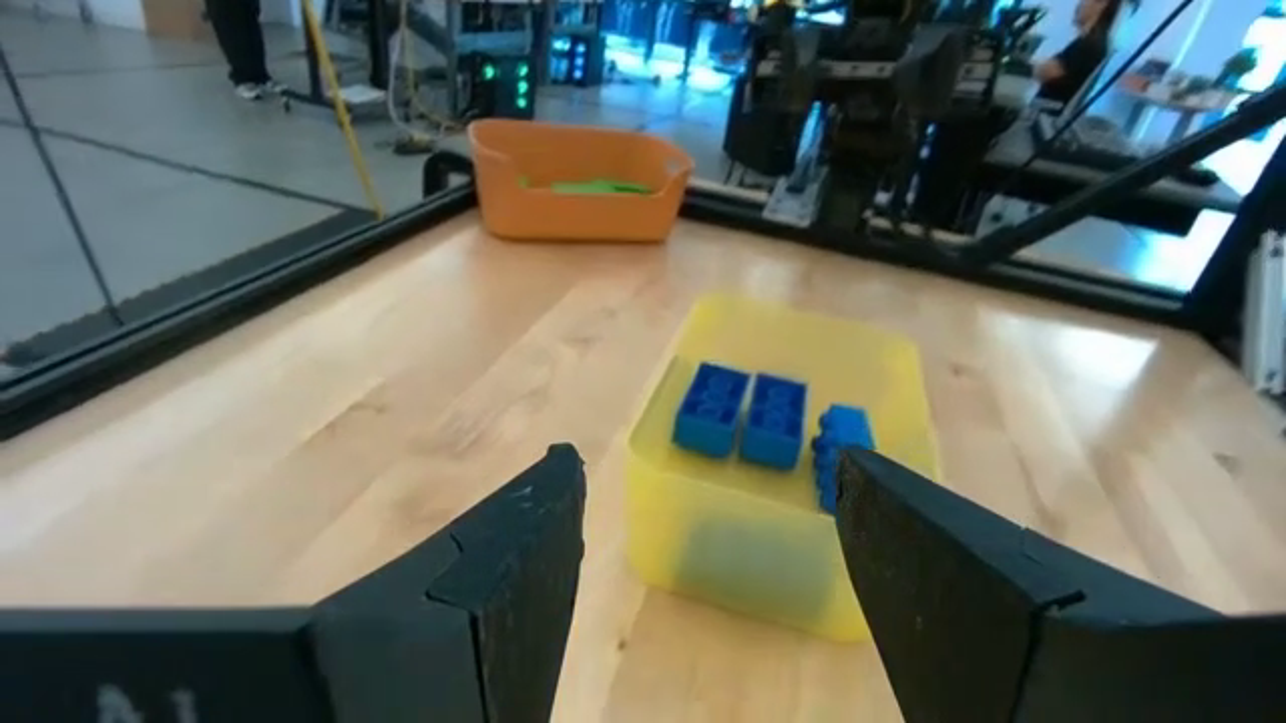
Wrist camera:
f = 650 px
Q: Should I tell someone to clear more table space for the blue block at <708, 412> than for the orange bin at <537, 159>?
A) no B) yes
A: A)
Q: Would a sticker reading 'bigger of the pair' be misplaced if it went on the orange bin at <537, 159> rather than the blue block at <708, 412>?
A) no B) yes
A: A)
